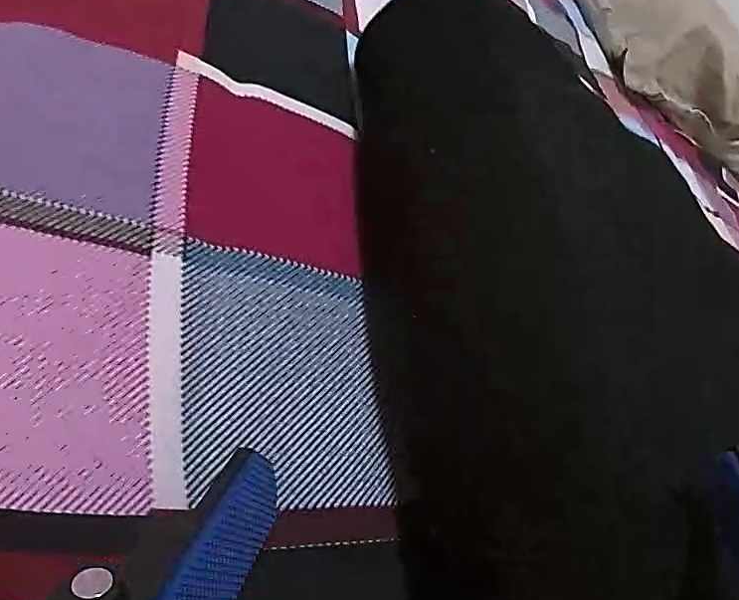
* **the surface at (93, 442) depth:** 4.0 inches
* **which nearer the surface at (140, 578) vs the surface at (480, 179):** the surface at (140, 578)
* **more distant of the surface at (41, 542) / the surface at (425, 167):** the surface at (425, 167)
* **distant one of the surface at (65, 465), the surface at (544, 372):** the surface at (544, 372)
